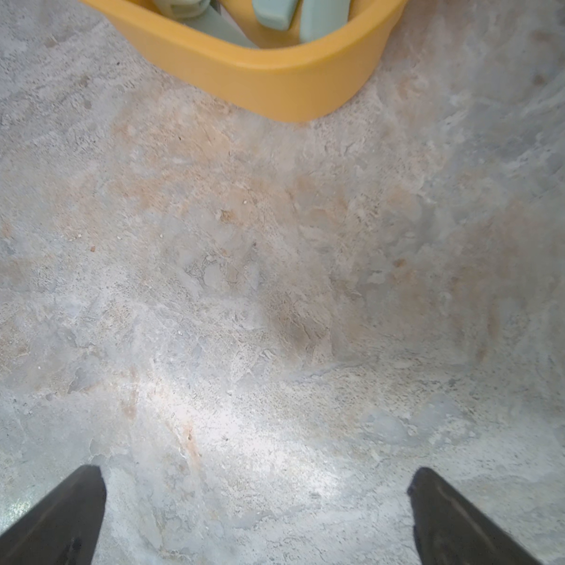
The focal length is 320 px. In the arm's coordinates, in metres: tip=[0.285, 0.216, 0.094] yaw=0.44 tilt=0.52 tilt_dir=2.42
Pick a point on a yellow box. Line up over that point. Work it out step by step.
Yellow box: at (270, 73)
Going straight down, the gripper lands at: (289, 398)
Error right in the image ≈ 0.001 m
Error up in the image ≈ 0.122 m
Image right, in the arm's axes = (cos(yaw), sin(yaw)) = (cos(0.44), sin(0.44)) = (0.905, 0.426)
Image up, in the arm's axes = (-sin(yaw), cos(yaw)) = (-0.426, 0.905)
Move = error right · image right + error up · image up = 0.001 · (0.905, 0.426) + 0.122 · (-0.426, 0.905) = (-0.051, 0.111) m
Target = tip + move = (0.285, 0.216) + (-0.051, 0.111) = (0.234, 0.327) m
Distance to move = √((-0.051)² + 0.111²) = 0.122 m
Lined up before moving (within 0.02 m)? 0.122 ≥ 0.02, so no
